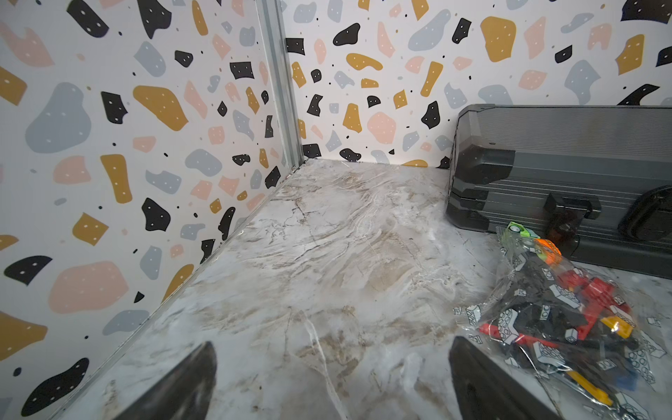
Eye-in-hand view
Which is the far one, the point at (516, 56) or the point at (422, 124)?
point at (422, 124)
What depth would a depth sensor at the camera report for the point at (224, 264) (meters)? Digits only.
0.297
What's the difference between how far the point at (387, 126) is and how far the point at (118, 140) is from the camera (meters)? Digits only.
0.215
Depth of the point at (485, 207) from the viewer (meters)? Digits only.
0.269
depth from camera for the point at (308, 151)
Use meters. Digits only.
0.559
